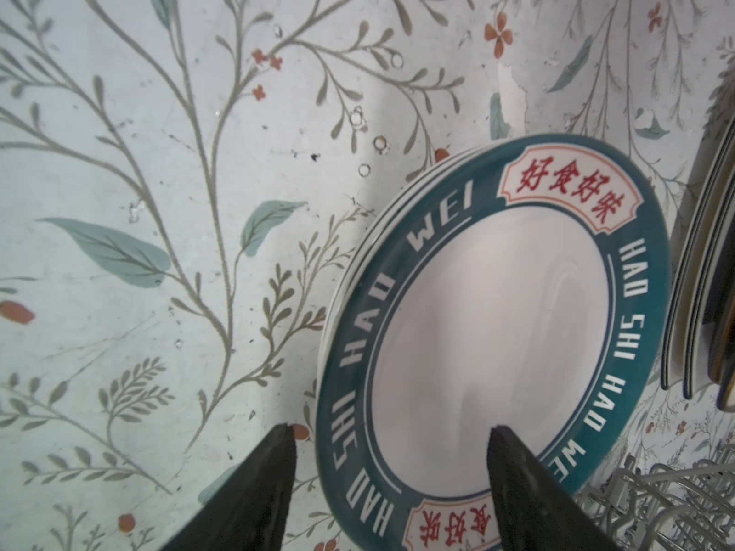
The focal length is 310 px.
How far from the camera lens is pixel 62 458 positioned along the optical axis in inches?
4.65

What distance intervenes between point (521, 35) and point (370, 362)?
0.483 ft

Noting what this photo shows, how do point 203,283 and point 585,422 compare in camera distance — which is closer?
point 203,283

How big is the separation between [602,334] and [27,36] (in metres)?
0.249

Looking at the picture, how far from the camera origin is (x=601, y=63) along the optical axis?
146 millimetres

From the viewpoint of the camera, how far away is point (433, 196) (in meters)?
0.097

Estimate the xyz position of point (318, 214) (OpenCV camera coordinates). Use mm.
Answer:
(-19, -23, 123)

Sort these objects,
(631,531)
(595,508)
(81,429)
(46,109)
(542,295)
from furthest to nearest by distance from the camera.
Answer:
(631,531) → (595,508) → (542,295) → (81,429) → (46,109)

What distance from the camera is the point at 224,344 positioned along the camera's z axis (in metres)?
0.125

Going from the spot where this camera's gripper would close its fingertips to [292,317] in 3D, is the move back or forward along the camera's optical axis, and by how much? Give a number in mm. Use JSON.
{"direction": "forward", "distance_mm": 35}

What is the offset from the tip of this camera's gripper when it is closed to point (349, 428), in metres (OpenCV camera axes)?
(-0.013, 0.003, 0.018)

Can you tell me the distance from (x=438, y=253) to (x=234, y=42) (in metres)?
0.095

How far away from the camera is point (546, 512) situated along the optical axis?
6.0cm

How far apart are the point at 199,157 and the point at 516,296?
0.141 meters

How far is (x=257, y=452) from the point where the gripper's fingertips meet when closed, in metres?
0.037

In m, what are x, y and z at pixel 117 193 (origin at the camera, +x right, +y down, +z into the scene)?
(-0.078, -0.024, 0.103)

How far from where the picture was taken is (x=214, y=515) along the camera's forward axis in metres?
0.065

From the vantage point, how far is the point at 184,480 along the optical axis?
0.439ft

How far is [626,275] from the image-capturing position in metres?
0.149

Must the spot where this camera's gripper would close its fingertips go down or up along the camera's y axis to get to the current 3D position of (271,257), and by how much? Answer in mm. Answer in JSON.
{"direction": "up", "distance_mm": 55}

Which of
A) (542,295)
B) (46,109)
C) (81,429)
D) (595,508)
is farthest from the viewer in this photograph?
(595,508)

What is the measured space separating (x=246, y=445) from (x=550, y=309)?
0.508 feet

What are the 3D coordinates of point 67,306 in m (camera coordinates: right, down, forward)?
(-0.095, 0.009, 0.107)

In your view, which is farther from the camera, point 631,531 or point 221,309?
point 631,531

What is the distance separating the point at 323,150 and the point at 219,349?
82 millimetres

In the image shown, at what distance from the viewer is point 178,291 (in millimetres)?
115

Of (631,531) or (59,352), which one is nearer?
(59,352)
